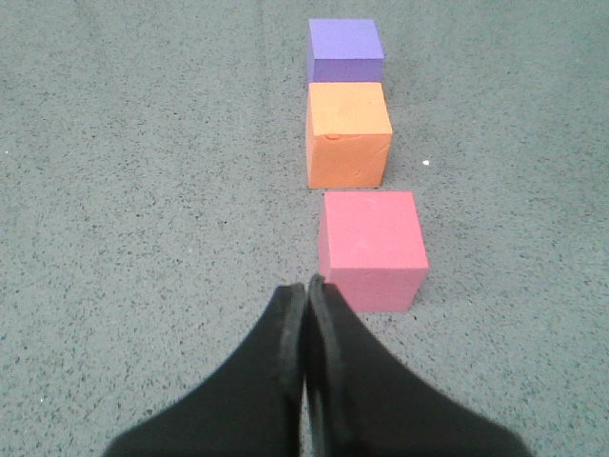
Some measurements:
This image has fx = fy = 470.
Order the point at <406, 78> and the point at <320, 314> by distance to the camera: which is closest?
A. the point at <320, 314>
B. the point at <406, 78>
A
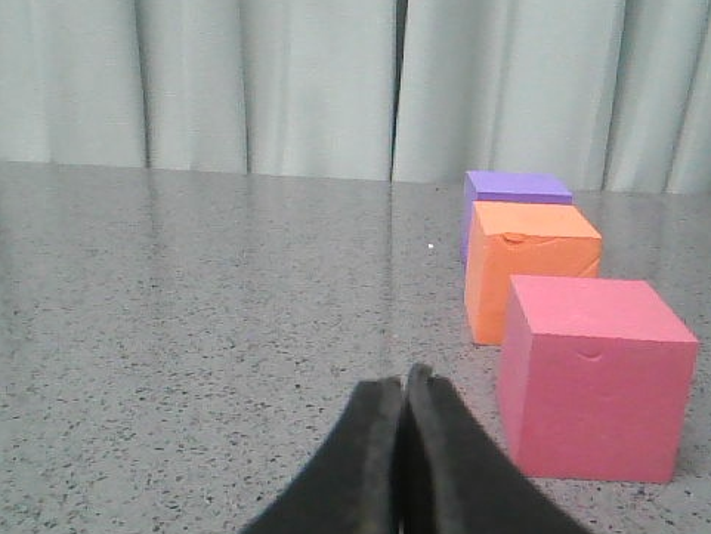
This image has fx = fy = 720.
Order the point at <158, 293> and the point at <621, 88> by distance to the camera: which is closest?
A. the point at <158, 293>
B. the point at <621, 88>
A
